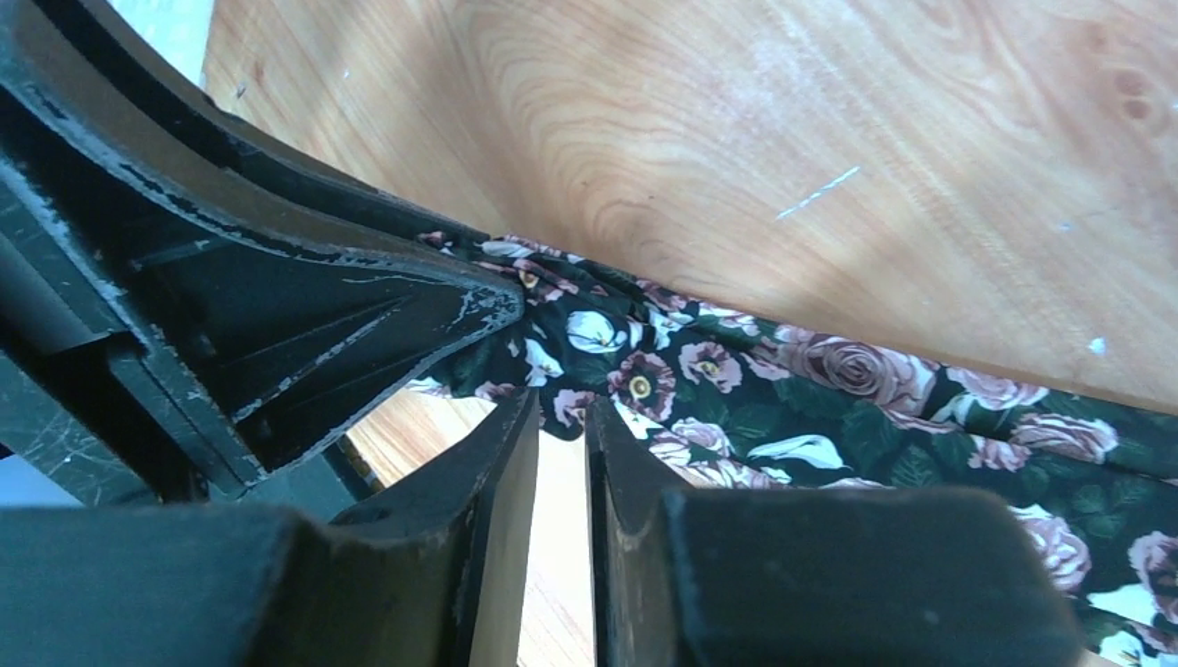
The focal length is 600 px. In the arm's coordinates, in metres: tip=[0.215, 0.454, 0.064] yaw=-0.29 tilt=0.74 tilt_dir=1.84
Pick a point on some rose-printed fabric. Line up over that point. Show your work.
Rose-printed fabric: pixel (767, 403)
Where the gripper would land: (609, 365)
Gap right in the image ~ 0.045 m
Gap up in the image ~ -0.005 m
Image right, in the arm's axes = (cos(yaw), sin(yaw)) = (cos(-0.29), sin(-0.29)) = (0.958, -0.286)
Image up, in the arm's axes = (-sin(yaw), cos(yaw)) = (0.286, 0.958)
Move = gap right * image right + gap up * image up = 0.045 * (0.958, -0.286) + (-0.005) * (0.286, 0.958) = (0.042, -0.018) m
Goal = tip + move = (0.215, 0.454) + (0.042, -0.018) = (0.257, 0.436) m
Length of the move = sqrt(0.042**2 + (-0.018)**2) = 0.046 m
Lined up before moving (within 0.02 m)? 0.046 >= 0.02, so no
